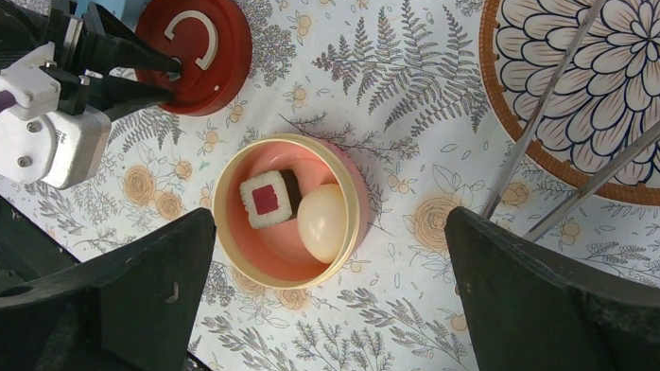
To slide the red lid at pixel (193,26) to the horizontal centre of the photo, which way should it move, right or left?
right
If someone wants to set a spoon beside the red lid at pixel (193,26) on the side opposite the gripper, which side, left or right, in the camera's view should they use?
left
